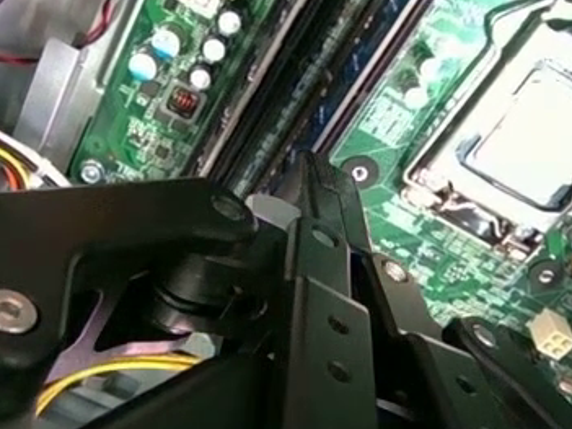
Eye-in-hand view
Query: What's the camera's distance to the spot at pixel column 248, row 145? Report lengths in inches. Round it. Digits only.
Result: 7
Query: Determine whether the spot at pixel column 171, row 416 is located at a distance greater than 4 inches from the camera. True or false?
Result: False.
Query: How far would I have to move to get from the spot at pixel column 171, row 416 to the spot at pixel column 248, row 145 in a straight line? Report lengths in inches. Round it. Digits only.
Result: 5
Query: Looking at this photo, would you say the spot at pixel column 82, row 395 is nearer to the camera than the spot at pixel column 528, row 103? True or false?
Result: False.
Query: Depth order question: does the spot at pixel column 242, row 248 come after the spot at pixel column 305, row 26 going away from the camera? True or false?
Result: False.
